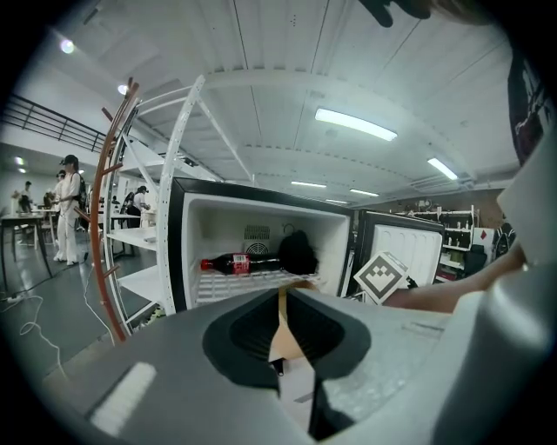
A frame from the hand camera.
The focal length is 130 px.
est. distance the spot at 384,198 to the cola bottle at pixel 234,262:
5.78 m.
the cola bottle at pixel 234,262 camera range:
0.34 m.
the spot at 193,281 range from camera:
0.21 m.
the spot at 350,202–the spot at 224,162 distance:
5.70 m.
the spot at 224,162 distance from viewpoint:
1.46 m.
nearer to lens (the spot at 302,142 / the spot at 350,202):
The spot at 302,142.
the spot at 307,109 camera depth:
1.59 m.
